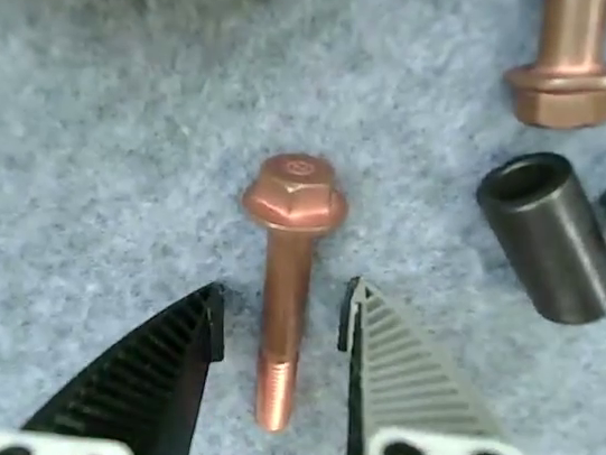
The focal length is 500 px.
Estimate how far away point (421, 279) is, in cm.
11.9
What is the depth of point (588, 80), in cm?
8.4
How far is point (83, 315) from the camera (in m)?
0.12
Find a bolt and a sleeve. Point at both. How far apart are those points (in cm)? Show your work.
Bolt: at (290, 242), depth ≈ 10.5 cm
Sleeve: at (546, 235), depth ≈ 9.7 cm
Gap across the image ≈ 4.8 cm
Depth gap = 10.5 - 9.7 = 0.8 cm
Distance = √(gap across the image² + depth gap²) = √(4.8² + 0.8²) = 4.9 cm
